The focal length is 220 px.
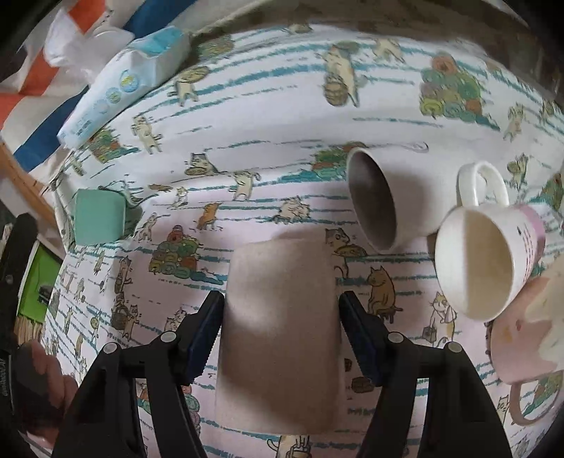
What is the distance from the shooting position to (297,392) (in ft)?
0.221

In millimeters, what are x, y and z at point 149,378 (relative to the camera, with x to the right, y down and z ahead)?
(-42, 45, 49)

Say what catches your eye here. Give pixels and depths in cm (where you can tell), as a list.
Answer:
- beige cup (278, 334): 8.0 cm
- white mug (483, 253)

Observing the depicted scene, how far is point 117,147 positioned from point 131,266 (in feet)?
0.505

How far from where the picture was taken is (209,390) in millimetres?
136

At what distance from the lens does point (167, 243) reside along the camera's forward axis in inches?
9.17

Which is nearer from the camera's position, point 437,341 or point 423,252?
point 437,341

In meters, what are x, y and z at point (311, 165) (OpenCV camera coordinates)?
(0.032, -0.076, 0.218)

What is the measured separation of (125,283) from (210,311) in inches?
8.13

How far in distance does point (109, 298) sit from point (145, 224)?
116 mm

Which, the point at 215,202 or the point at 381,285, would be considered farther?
the point at 215,202

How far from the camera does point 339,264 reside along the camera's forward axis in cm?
17.3

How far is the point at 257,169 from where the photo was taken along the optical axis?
22.2 centimetres

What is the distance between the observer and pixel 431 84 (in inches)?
4.21

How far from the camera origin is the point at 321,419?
6.1 cm

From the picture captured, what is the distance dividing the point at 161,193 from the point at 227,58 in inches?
8.52

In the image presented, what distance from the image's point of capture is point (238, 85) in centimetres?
14.1

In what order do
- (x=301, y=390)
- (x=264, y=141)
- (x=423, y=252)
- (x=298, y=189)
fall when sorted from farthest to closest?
(x=298, y=189), (x=264, y=141), (x=423, y=252), (x=301, y=390)
